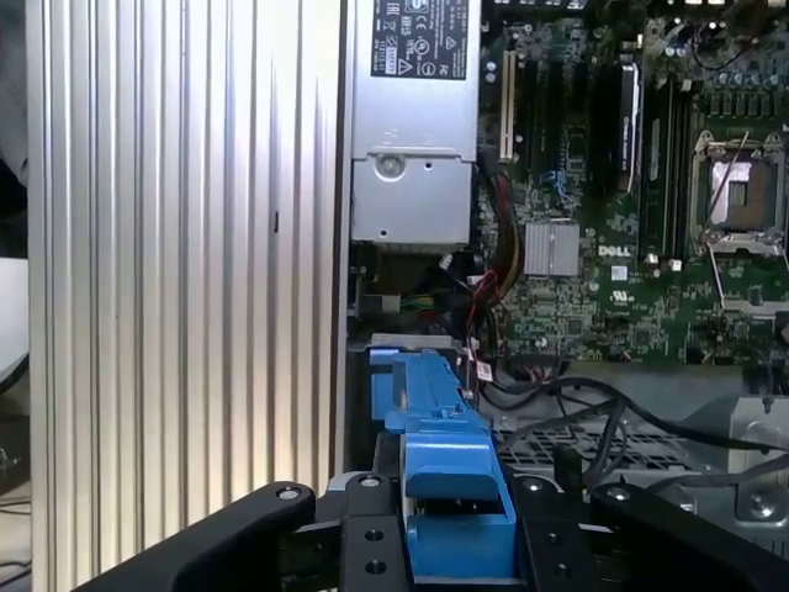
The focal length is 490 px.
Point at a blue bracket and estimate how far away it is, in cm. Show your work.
Location: (450, 461)
Edge pixels: (403, 473), (494, 450)
Size in the image = √((494 − 403)² + (473 − 450)²) = 94 px
Real size ≈ 2.1 cm
Distance from the camera = focal length × real size / size in the image = 490 × 2.1 / 94 = 10.9 cm
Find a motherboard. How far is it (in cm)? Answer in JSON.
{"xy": [634, 128], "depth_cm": 33.4}
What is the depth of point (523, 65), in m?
0.400
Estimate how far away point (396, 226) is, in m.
0.264
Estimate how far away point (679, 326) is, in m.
0.412
